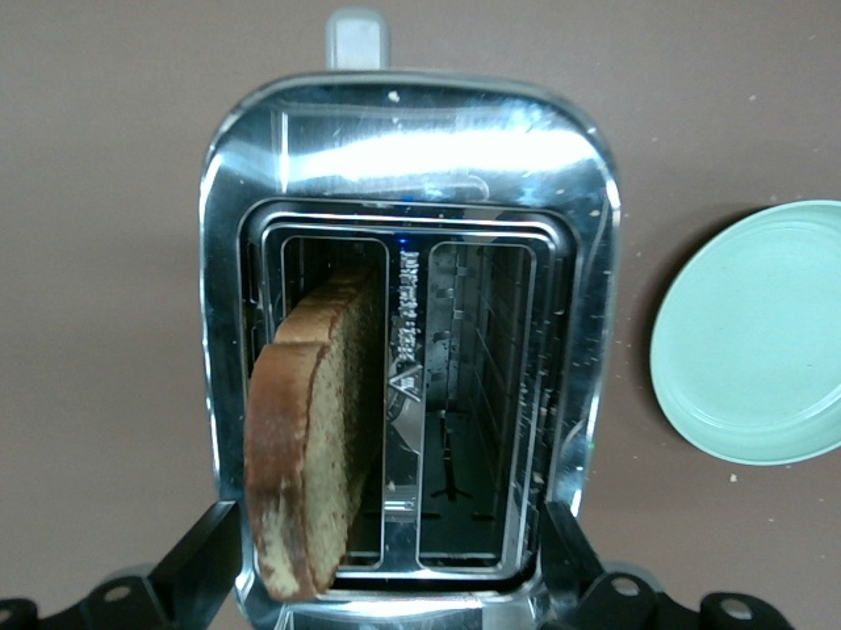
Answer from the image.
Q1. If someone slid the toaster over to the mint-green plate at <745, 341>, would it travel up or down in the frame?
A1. down

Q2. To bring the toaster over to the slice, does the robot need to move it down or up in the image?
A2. down

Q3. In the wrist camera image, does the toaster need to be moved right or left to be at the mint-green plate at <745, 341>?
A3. right

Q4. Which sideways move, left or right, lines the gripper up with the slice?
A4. left

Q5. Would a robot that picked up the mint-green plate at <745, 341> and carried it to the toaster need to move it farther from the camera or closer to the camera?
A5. closer

